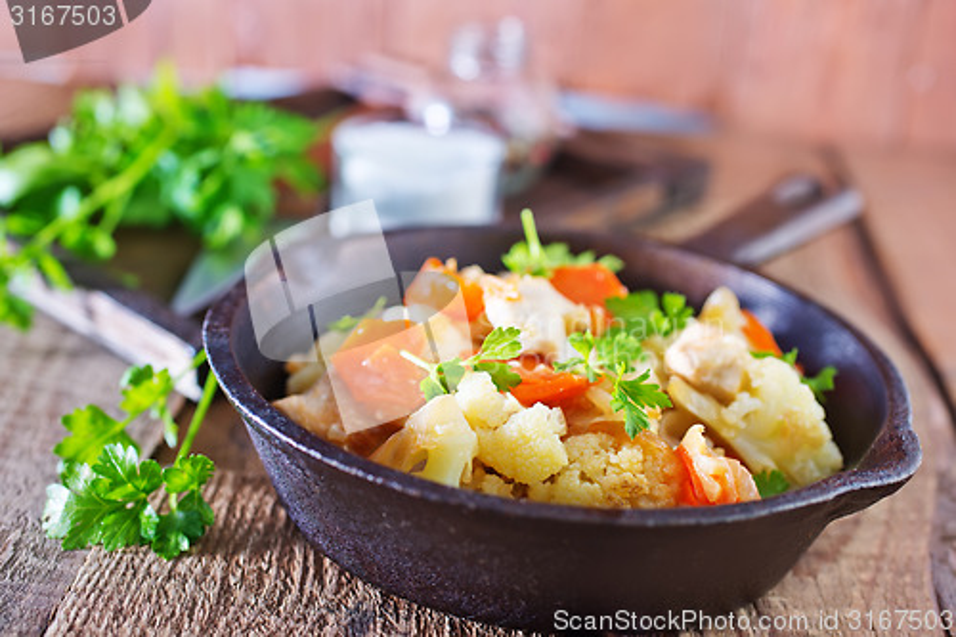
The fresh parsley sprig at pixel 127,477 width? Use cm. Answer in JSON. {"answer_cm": 4.1}
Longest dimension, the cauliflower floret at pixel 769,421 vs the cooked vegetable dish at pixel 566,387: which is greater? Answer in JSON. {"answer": "cooked vegetable dish"}
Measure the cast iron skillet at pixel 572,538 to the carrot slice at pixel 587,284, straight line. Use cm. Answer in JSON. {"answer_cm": 10.6}
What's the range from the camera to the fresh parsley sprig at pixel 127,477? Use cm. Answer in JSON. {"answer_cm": 36.6}
